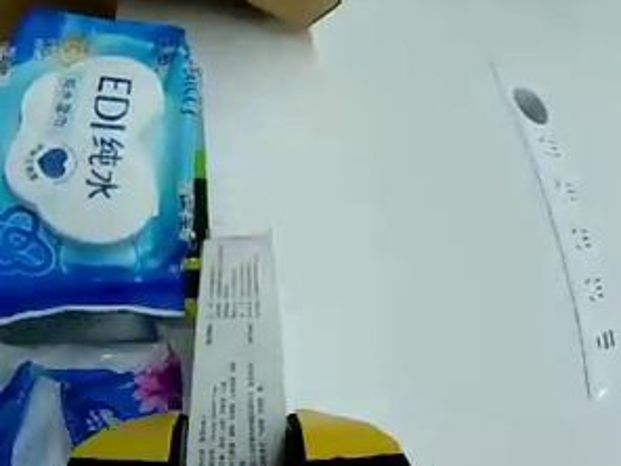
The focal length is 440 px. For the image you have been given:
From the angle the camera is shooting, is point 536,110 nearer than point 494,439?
No

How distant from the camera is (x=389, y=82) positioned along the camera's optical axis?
314 millimetres

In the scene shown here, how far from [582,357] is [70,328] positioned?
32.7 centimetres

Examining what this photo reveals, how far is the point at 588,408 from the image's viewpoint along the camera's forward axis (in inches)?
10.24

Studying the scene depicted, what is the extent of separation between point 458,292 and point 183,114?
0.19m

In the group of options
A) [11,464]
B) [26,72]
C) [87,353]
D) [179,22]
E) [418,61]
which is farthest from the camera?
[418,61]

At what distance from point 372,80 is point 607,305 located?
0.857 feet

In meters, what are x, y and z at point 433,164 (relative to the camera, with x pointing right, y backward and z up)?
(0.085, -0.294, 0.046)

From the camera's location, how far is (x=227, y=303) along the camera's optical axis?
0.484 ft

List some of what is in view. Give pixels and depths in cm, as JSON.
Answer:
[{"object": "blue wipes pack", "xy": [76, 164], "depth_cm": 17.7}, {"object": "slim white printed box", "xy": [236, 374], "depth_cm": 12.4}, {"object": "white table", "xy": [403, 185], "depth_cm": 27.9}]

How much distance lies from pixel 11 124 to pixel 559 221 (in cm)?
37.3

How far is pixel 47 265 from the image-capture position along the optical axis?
15.9 centimetres

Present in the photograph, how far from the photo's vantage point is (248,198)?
0.24 meters

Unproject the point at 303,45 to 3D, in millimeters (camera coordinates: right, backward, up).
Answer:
(-2, -305, 138)

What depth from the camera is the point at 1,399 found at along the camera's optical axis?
133 millimetres

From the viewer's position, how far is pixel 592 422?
25.7 centimetres

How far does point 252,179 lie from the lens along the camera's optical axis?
25.0 centimetres

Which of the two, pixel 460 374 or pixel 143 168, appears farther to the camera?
pixel 460 374
